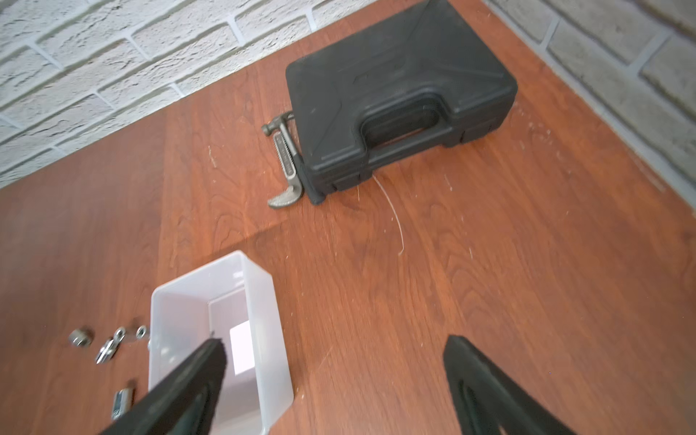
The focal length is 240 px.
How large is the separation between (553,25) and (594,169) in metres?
0.178

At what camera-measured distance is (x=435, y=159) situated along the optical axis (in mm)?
308

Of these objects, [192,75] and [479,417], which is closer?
[479,417]

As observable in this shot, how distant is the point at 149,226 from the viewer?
1.283 ft

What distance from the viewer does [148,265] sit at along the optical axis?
0.361 meters

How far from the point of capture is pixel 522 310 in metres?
0.233

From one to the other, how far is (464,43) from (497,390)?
335mm

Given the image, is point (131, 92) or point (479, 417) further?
point (131, 92)

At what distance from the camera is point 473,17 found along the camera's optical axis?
1.297 feet

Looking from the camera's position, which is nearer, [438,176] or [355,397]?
[355,397]

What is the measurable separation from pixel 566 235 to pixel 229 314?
0.379 metres

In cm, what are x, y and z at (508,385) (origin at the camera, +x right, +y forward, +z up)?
(4.8, 6.7, -4.4)

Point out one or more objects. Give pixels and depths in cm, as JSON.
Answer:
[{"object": "tool case", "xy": [399, 86], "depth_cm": 27.6}, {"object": "storage box", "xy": [212, 267], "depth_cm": 24.9}]

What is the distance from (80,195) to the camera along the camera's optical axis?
0.479m

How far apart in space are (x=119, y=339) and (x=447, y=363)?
39.7 cm

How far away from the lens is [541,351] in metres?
0.219

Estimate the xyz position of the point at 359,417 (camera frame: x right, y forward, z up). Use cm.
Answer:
(2.2, 23.0, -17.9)

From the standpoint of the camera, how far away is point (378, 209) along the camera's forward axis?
30.3 centimetres
